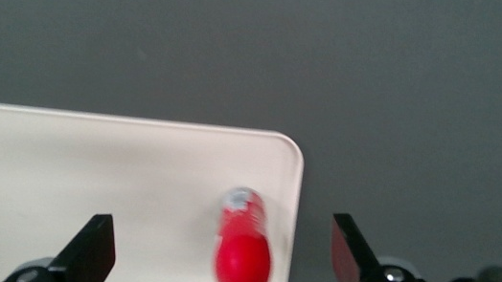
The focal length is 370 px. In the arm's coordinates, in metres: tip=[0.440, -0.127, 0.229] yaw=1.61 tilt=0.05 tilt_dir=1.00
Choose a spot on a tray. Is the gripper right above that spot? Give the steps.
Tray: pixel (75, 171)
Spot straight below the gripper: (224, 111)
Gap right in the picture ≈ -0.165 m
Gap up in the picture ≈ -0.066 m
Picture right, in the arm's axes = (cos(yaw), sin(yaw)) = (cos(1.61), sin(1.61)) = (-0.039, 0.999)
Picture up, in the arm's axes = (-sin(yaw), cos(yaw)) = (-0.999, -0.039)
Move = gap right × picture right + gap up × picture up = -0.165 × (-0.039, 0.999) + (-0.066) × (-0.999, -0.039) = (0.072, -0.162) m
New position = tip + move = (0.440, -0.127) + (0.072, -0.162) = (0.512, -0.289) m
Length of the move = √(0.072² + (-0.162)²) = 0.177 m
Lined up (within 0.02 m)? 0.177 ≥ 0.02, so no
